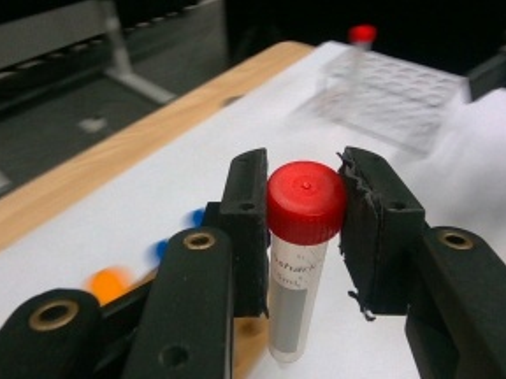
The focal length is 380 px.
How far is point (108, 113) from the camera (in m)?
1.675
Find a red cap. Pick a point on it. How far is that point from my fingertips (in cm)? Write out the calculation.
Where the fingertips would meet: at (301, 194), depth ≈ 11.4 cm
Red cap: at (306, 206), depth ≈ 9.1 cm
Ahead = object depth − fingertip depth = 9.1 − 11.4 = -2.3 cm
Right of the fingertips ≈ -0.1 cm
Down from the fingertips ≈ 0.1 cm
Straight-line distance = √(ahead² + right² + down²) = √((-2.3)² + (-0.1)² + 0.1²) = 2.3 cm
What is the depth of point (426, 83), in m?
0.456
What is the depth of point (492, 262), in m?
0.064
